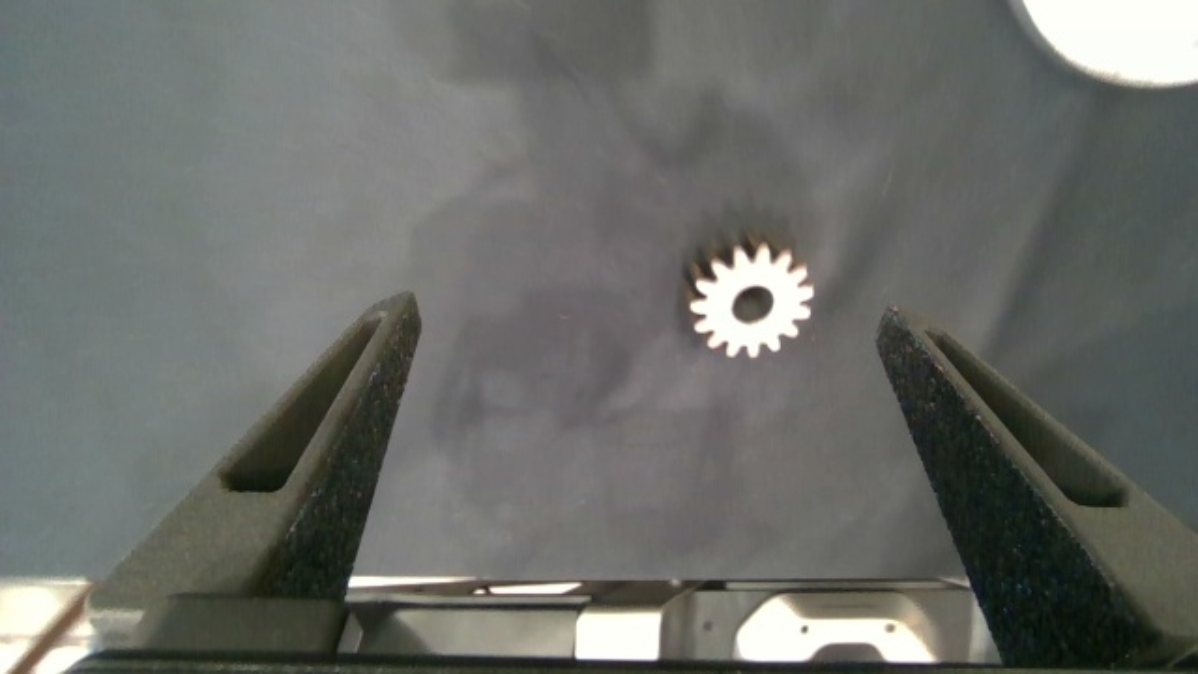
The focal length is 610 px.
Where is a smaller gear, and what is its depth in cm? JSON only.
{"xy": [755, 293], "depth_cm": 21.8}
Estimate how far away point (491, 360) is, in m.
0.244
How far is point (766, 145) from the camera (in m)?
0.209
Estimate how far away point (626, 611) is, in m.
0.384
